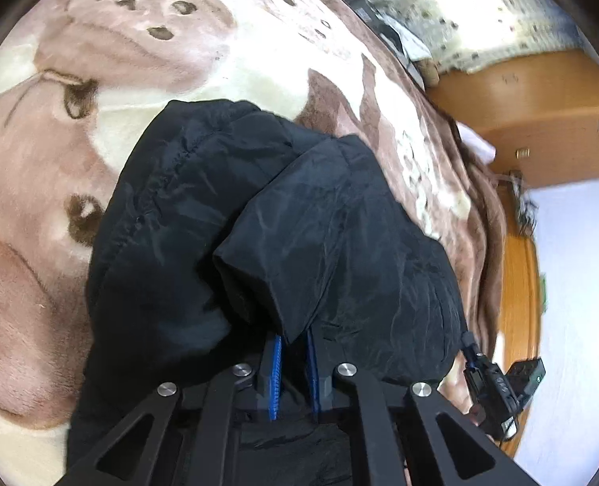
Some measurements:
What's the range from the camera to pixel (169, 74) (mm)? Pixel (169, 74) sits about 155 mm away.
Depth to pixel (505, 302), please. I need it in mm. The camera is 804 mm from pixel (505, 302).
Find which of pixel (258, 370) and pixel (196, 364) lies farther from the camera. Pixel (196, 364) is more distant.
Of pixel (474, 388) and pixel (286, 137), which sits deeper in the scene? I think pixel (474, 388).
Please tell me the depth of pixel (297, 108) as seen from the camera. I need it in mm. It's roughly 258 mm from the lens.
